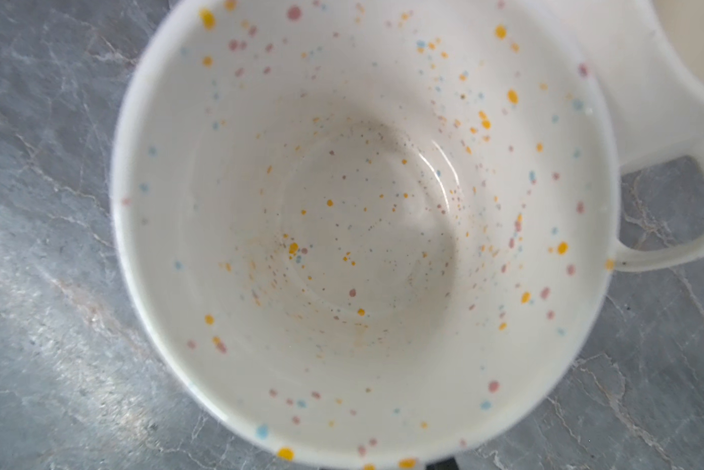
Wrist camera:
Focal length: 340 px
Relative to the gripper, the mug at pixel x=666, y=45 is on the right.
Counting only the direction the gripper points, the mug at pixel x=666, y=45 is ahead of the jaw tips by 2.4 centimetres.
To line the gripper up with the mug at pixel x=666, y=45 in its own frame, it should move 6.3 centimetres right and 9.2 centimetres up.
